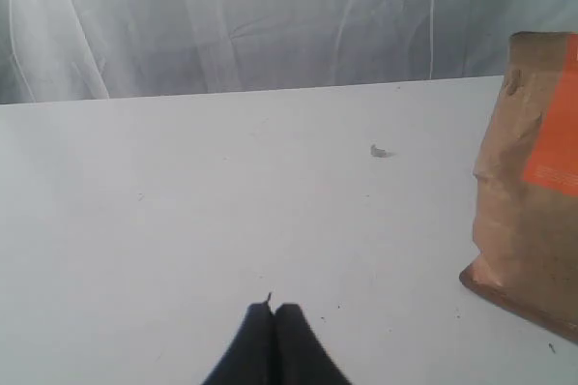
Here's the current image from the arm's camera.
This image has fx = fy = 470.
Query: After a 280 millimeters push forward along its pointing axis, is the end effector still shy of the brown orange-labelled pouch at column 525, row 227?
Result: No.
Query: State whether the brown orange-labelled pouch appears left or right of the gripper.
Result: Right.
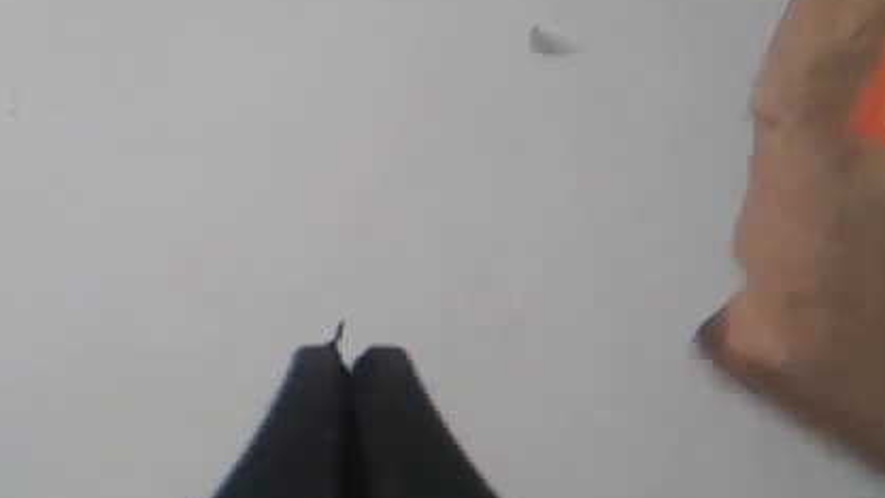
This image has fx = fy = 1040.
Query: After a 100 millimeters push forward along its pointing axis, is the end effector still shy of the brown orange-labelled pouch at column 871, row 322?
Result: Yes.
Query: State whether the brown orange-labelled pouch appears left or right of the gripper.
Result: Right.
